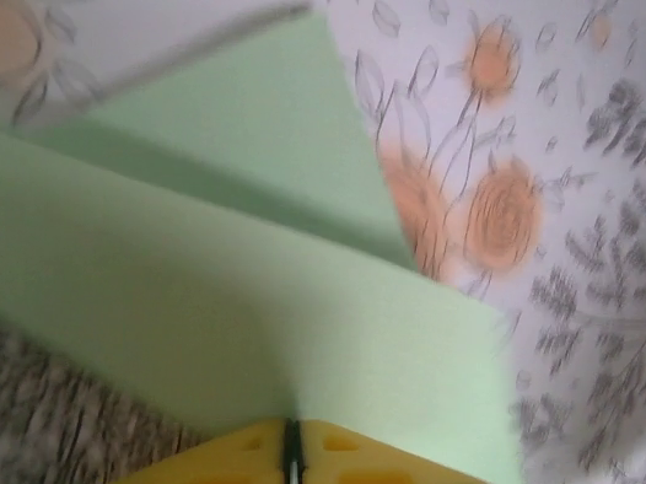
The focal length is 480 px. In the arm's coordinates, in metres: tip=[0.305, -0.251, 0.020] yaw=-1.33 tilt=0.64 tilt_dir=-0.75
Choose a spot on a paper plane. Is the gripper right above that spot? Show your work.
Paper plane: pixel (256, 290)
Where the gripper would land: (282, 433)
Gap right in the picture ≈ -0.007 m
Gap up in the picture ≈ 0.031 m
Picture right, in the arm's axes = (cos(yaw), sin(yaw)) = (cos(-1.33), sin(-1.33)) = (0.238, -0.971)
Picture up, in the arm's axes = (-sin(yaw), cos(yaw)) = (0.971, 0.238)
Move = gap right · picture right + gap up · picture up = -0.007 · (0.238, -0.971) + 0.031 · (0.971, 0.238) = (0.028, 0.014) m
Goal = tip + move = (0.305, -0.251) + (0.028, 0.014) = (0.333, -0.237) m
Length of the move = √(0.028² + 0.014²) = 0.031 m
Lined up (within 0.02 m)? 0.031 ≥ 0.02, so no
